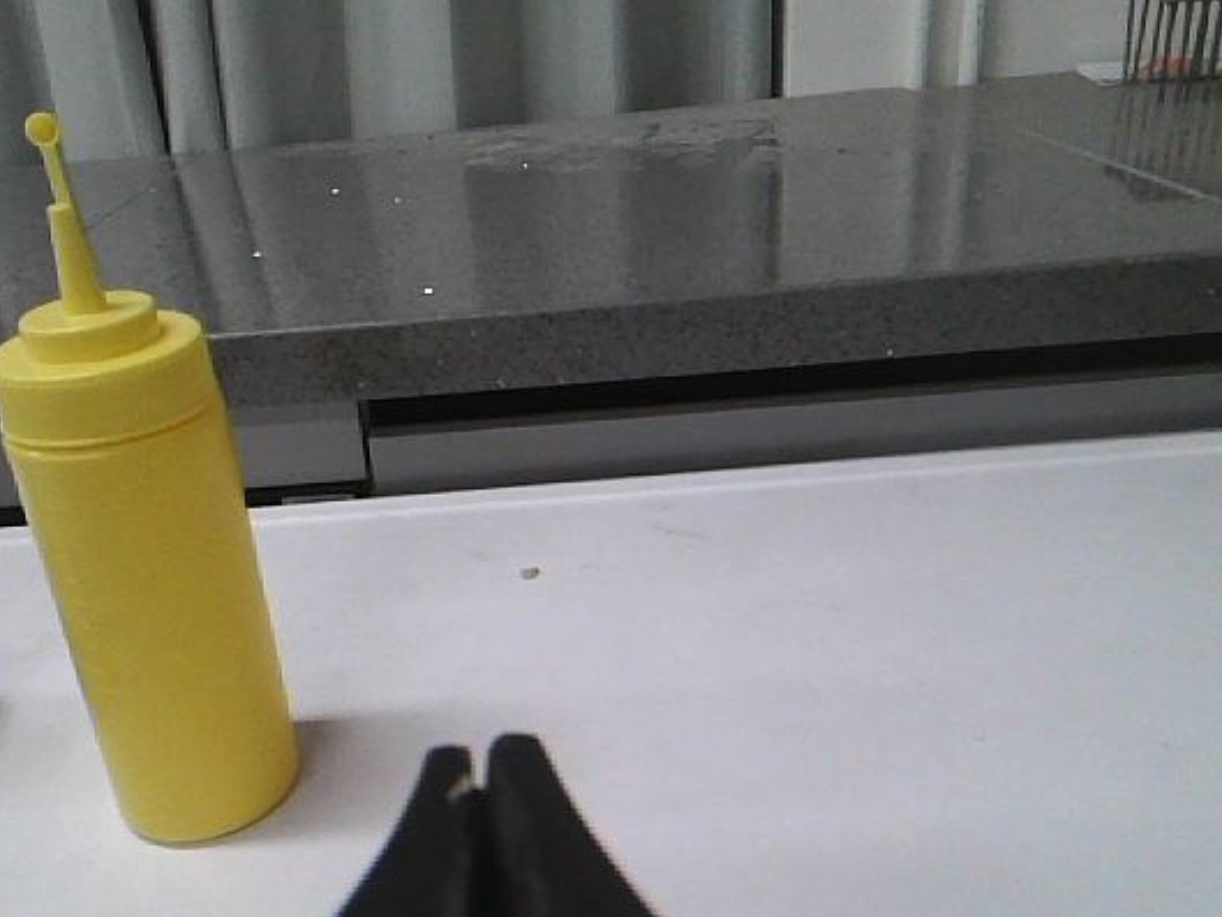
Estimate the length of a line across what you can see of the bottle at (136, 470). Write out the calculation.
Physical size ≈ 5.9 cm
Endpoints: (24, 502), (231, 445)
Apparent size = √((231 − 24)² + (502 − 445)²) = 215 px
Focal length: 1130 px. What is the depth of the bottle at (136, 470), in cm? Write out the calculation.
Distance from the camera = focal length × physical size / apparent size = 1130 × 5.9 / 215 = 31.0 cm
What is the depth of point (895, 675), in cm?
41.4
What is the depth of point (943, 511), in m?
0.518
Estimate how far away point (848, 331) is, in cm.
53.8
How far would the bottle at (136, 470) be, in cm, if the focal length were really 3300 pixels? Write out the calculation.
Distance from the camera = focal length × physical size / apparent size = 3300 × 5.9 / 215 = 90.6 cm
